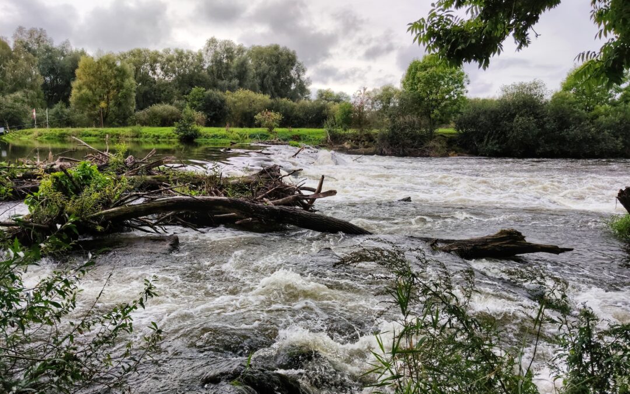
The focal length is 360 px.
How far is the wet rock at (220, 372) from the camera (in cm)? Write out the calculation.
Opposite edges: (199, 381), (246, 365)
Physical size: about 42.6 cm
Size in pixels = sqrt((246 - 199)^2 + (381 - 365)^2) = 50 px
Distance = focal length * physical size / size in pixels = 360 * 42.6 / 50 = 306.7 cm
